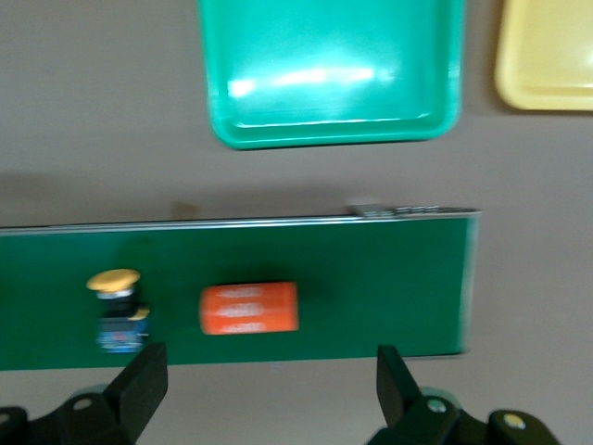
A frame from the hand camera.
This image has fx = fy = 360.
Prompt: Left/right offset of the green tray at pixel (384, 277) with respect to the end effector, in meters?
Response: 0.097 meters to the right.

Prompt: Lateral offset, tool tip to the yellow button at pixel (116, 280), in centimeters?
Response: Something like 16.2 centimeters to the left.

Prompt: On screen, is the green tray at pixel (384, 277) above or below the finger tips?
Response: The green tray at pixel (384, 277) appears above the finger tips in the shot.

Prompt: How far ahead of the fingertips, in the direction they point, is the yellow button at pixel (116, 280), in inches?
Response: Approx. 7.0 inches.

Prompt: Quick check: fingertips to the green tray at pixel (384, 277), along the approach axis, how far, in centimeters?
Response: 19.1 centimeters more.

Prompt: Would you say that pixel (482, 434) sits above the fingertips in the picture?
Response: No.

